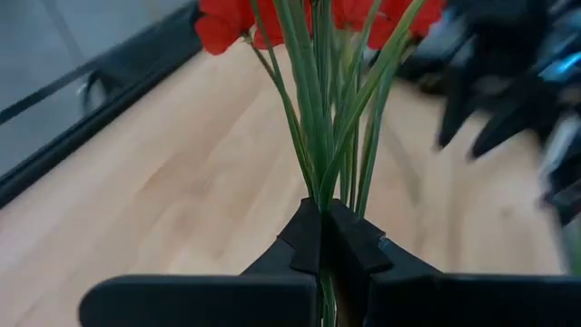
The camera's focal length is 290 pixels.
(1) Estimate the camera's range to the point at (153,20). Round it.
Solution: 2.22m
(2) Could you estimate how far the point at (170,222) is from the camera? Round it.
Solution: 0.37m
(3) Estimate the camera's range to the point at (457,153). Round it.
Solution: 0.56m
